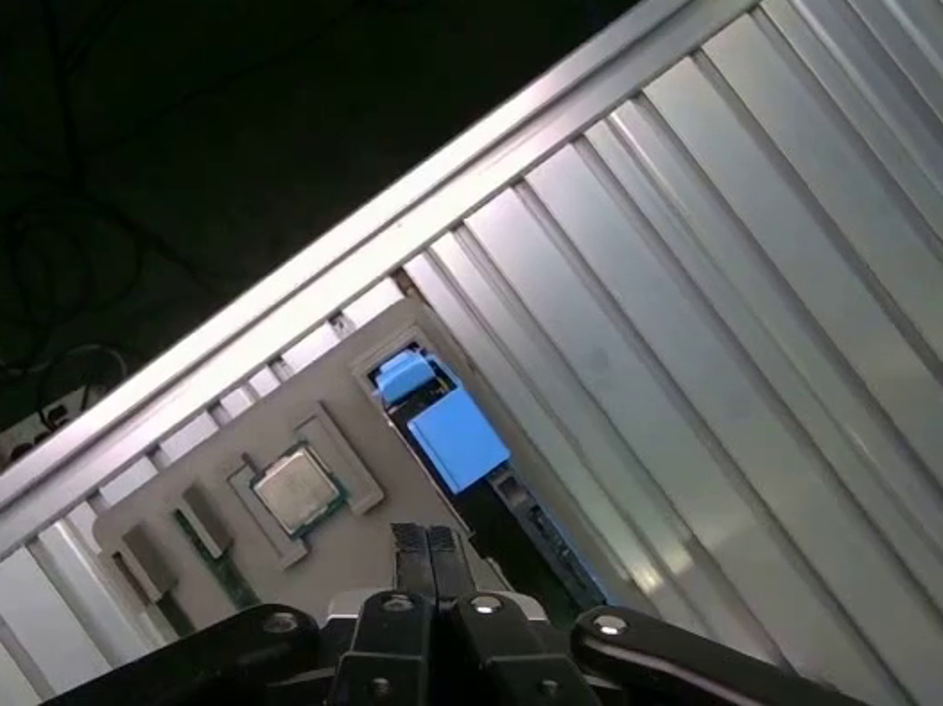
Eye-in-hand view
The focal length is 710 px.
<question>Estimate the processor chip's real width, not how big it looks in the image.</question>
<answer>3.4 cm</answer>
